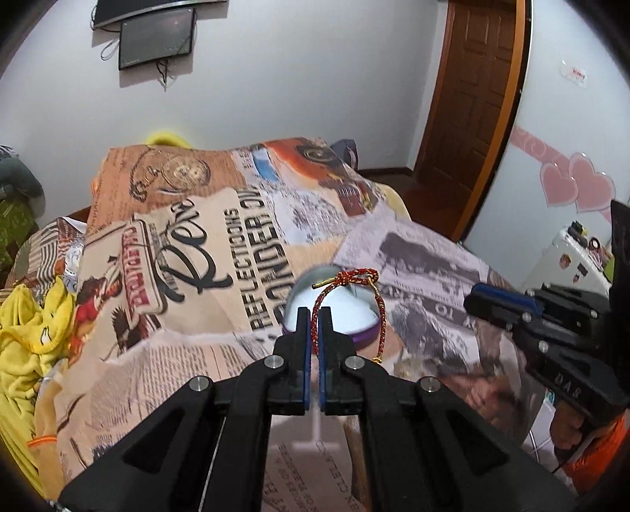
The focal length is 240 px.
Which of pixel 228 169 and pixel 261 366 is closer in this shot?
pixel 261 366

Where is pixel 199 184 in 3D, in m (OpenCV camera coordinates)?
(-0.276, -0.164, 0.509)

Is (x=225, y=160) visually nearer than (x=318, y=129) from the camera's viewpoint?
Yes

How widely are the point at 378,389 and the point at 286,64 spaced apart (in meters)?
1.55

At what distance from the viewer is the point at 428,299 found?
0.886 feet

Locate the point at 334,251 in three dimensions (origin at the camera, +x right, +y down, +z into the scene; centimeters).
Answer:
(2.6, -0.4, 34.2)

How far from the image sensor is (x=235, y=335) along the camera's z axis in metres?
0.23

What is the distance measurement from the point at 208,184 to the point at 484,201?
4.154 feet

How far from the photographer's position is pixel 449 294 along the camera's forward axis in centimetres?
27.7

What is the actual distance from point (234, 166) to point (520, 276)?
1.37 m

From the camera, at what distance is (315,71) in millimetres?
1196

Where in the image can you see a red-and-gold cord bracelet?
[347, 288]

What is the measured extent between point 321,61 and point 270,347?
1.59m

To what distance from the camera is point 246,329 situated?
0.24 meters

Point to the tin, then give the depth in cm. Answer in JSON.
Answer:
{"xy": [354, 315], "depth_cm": 23.6}

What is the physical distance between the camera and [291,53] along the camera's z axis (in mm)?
1049

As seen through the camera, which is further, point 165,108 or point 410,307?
point 165,108

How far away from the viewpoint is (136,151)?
467 millimetres

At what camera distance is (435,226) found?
1.60 metres
